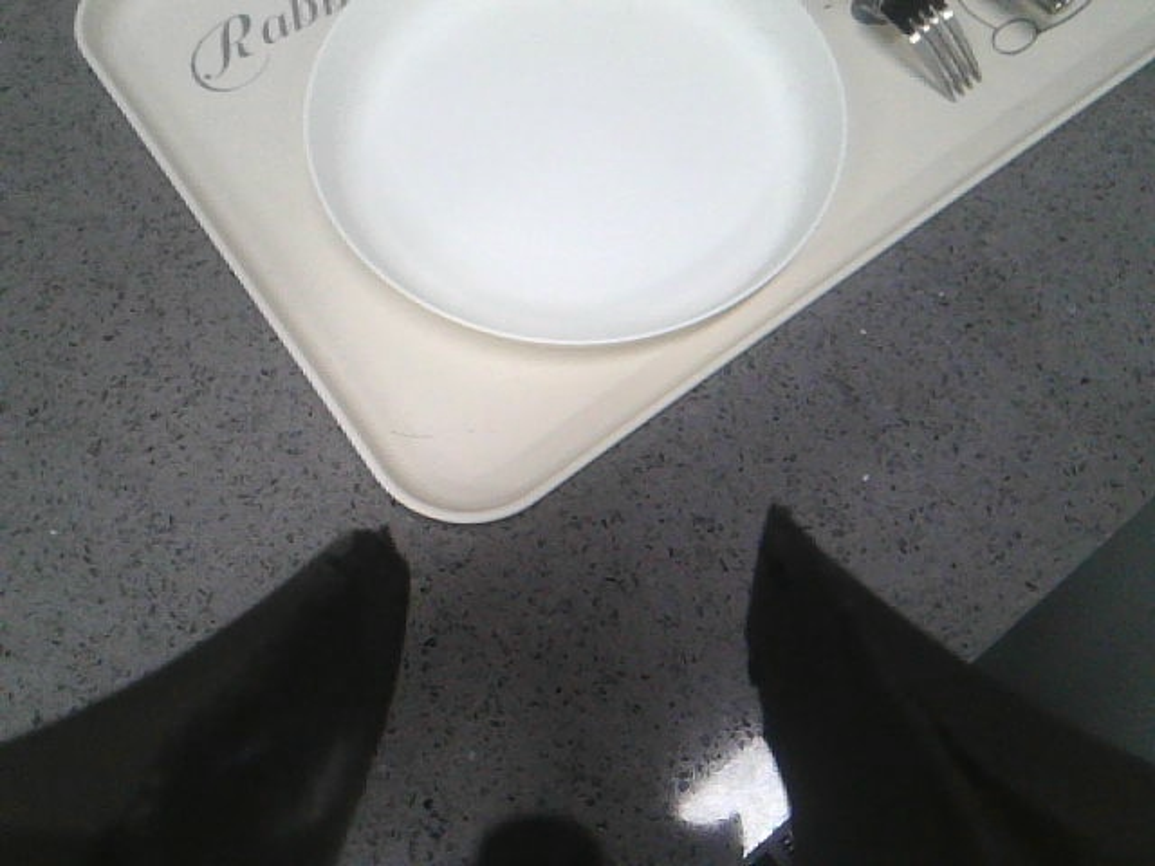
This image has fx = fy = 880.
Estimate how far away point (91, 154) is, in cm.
32.2
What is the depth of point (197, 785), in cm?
7.1
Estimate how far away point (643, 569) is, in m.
0.26
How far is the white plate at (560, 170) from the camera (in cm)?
29.7
